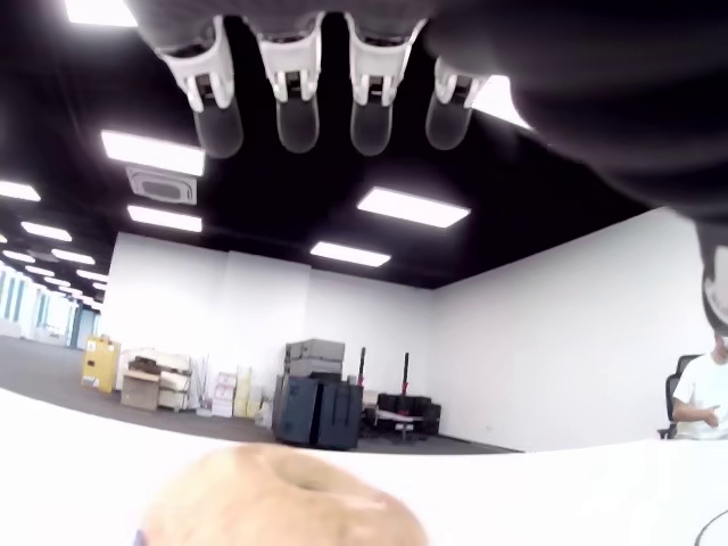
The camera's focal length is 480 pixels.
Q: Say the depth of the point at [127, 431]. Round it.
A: roughly 17 inches
